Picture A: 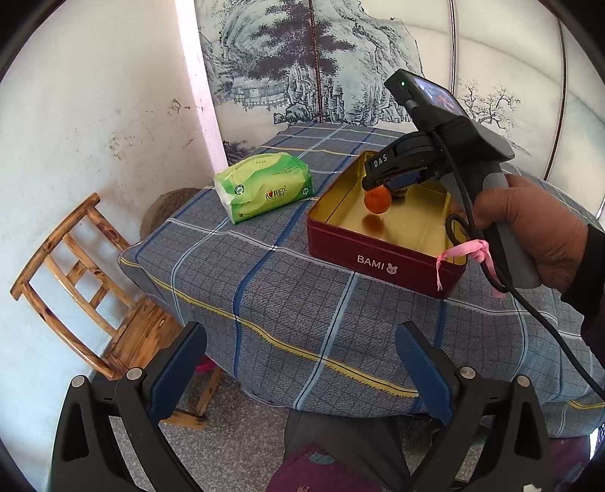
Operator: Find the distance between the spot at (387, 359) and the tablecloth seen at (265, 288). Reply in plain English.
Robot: The Euclidean distance from the spot at (387, 359) to the tablecloth seen at (265, 288) measures 13.9 cm.
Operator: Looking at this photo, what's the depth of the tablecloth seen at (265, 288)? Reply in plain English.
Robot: Along the camera's viewing axis, the tablecloth seen at (265, 288) is 23.8 cm out.
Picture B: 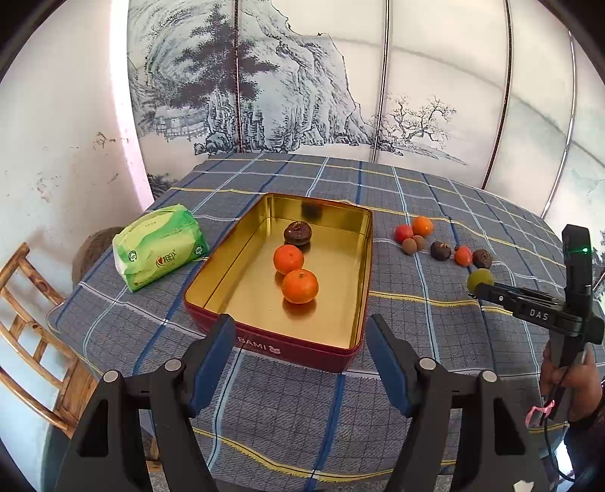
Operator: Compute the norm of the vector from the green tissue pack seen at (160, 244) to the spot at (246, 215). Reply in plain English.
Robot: The Euclidean distance from the green tissue pack seen at (160, 244) to the spot at (246, 215) measures 12.8 cm.
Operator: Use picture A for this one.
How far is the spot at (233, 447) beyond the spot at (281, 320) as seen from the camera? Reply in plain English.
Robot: The spot at (233, 447) is farther from the camera than the spot at (281, 320) by 34.9 cm.
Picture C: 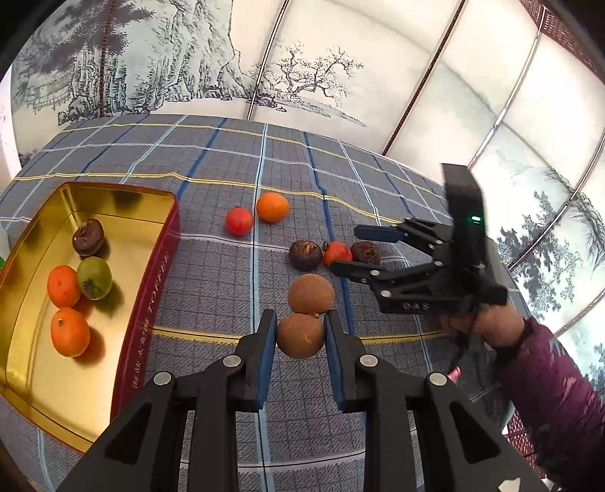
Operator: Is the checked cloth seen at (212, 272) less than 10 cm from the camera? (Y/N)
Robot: N.
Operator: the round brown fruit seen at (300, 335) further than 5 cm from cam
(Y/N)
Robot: Y.
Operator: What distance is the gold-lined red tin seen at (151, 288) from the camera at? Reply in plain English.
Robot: Measured from the camera, the gold-lined red tin seen at (151, 288) is 15.2 cm away.
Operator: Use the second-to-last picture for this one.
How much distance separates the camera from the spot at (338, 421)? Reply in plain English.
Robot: The camera depth at the spot at (338, 421) is 17.0 cm.
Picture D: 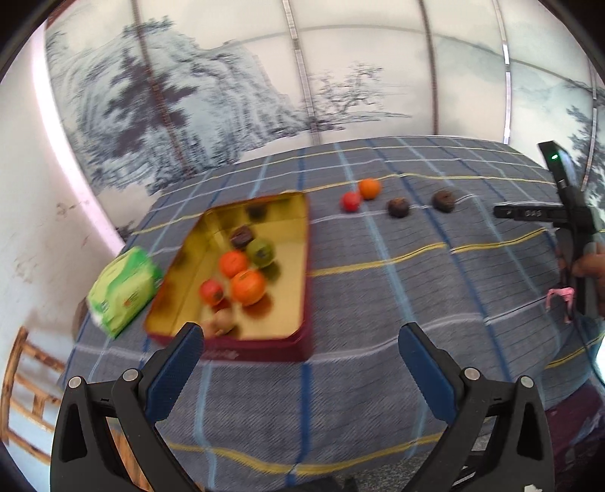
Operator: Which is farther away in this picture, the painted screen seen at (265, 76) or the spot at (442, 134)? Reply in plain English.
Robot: Between the spot at (442, 134) and the painted screen seen at (265, 76), the one that lies farther from the camera is the spot at (442, 134).
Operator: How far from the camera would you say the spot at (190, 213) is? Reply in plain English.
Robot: Seen from the camera, the spot at (190, 213) lies at a depth of 48.8 cm.
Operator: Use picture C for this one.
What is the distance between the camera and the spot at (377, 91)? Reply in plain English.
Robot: The spot at (377, 91) sits 58.0 cm from the camera.
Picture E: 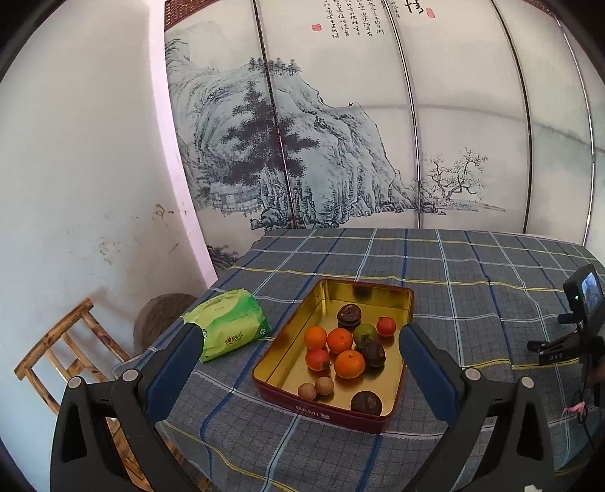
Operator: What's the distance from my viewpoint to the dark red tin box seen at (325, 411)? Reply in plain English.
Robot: The estimated depth of the dark red tin box seen at (325, 411) from the camera is 21.2 cm.
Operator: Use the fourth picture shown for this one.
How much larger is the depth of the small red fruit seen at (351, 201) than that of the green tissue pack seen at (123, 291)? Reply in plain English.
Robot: Relative to the green tissue pack seen at (123, 291), the small red fruit seen at (351, 201) is further back by 9.2 cm.
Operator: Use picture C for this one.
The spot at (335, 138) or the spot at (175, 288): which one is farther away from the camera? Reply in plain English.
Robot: Of the pair the spot at (335, 138) and the spot at (175, 288), the one farther out is the spot at (335, 138).
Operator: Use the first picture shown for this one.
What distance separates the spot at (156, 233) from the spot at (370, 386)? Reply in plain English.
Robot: Straight-line distance, the spot at (156, 233) to the spot at (370, 386): 37.6 cm.
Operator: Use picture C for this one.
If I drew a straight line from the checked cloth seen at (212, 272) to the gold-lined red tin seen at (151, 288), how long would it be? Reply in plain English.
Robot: The distance of the checked cloth seen at (212, 272) from the gold-lined red tin seen at (151, 288) is about 7.2 cm.
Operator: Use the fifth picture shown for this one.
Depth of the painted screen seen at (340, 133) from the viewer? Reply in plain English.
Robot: From where the picture was taken, the painted screen seen at (340, 133) is about 73.1 cm away.
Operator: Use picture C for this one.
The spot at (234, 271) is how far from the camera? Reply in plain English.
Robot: The distance from the camera to the spot at (234, 271) comes out to 22.8 cm.
